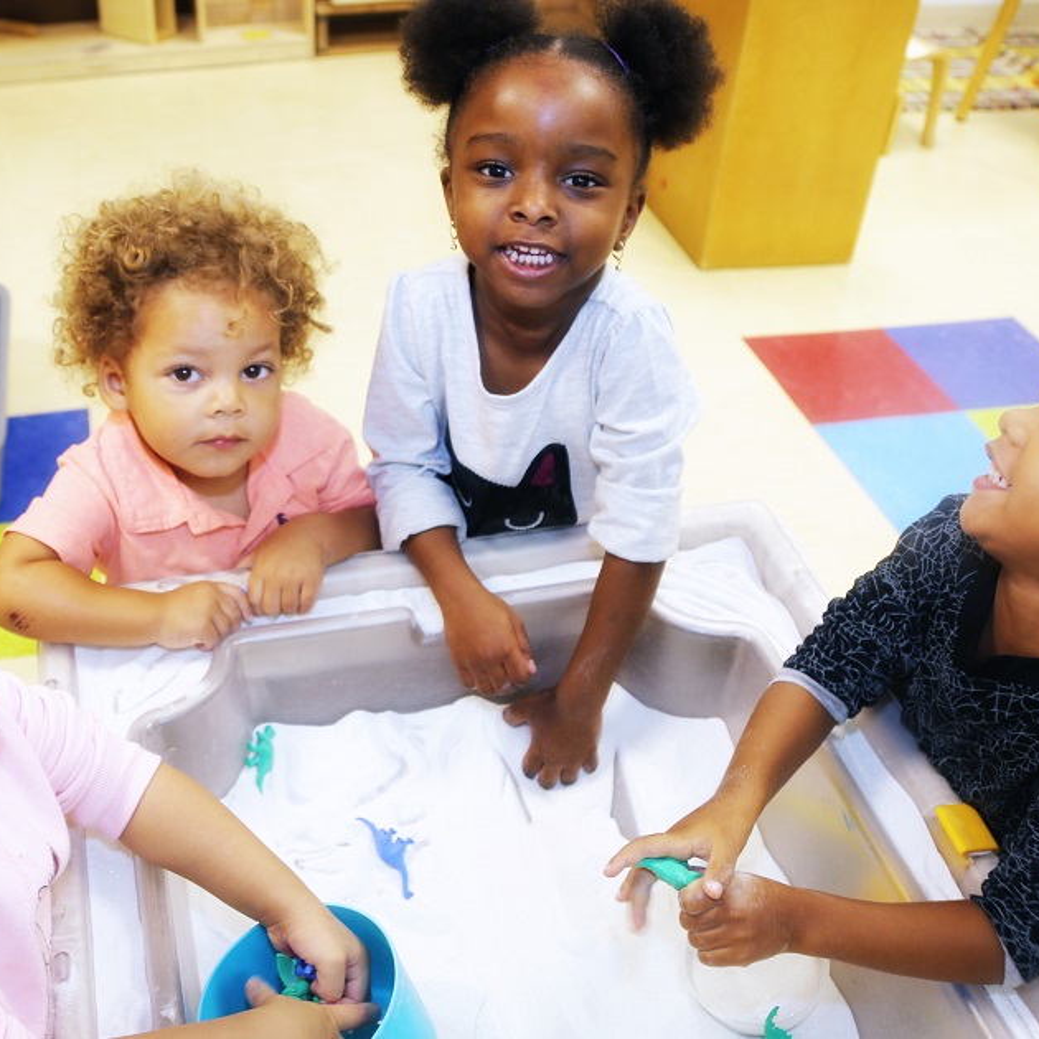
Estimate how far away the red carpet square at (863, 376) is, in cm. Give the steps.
Edge pixels: (746, 341), (955, 407)
Physical span ≈ 40.5 cm
Apparent span = √((955 − 746)² + (407 − 341)²) = 219 px
Focal length ≈ 1190 px
Distance = focal length × physical span ÷ apparent span = 1190 × 40.5 ÷ 219 = 220.1 cm
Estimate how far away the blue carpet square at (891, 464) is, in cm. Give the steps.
Edge pixels: (821, 438), (987, 438)
Physical span ≈ 27.8 cm
Apparent span = 987 − 821 = 166 px
Distance = focal length × physical span ÷ apparent span = 1190 × 27.8 ÷ 166 = 199.3 cm
